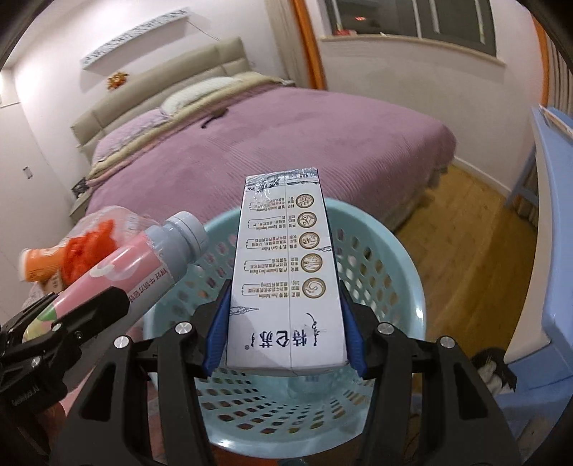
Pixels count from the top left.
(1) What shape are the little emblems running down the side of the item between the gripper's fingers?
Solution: Circles
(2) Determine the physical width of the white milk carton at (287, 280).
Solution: 5 cm
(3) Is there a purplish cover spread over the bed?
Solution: Yes, a mauve cover is spread over the bed.
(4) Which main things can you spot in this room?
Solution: Bed, basket, carton, bottle, pillows, window
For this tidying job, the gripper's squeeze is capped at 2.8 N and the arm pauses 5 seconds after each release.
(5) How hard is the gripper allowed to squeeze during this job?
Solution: At most 2.8 N
